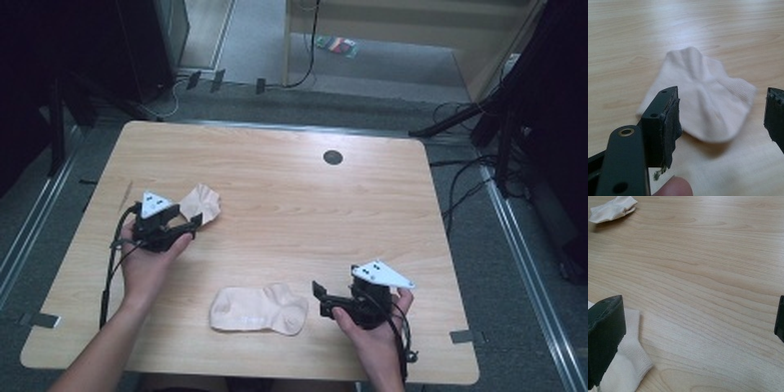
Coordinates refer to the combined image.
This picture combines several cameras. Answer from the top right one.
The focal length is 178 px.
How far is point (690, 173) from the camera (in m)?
0.133
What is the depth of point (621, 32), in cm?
23.5
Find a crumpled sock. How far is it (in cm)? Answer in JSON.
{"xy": [705, 98], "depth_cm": 14.9}
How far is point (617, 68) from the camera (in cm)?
19.4
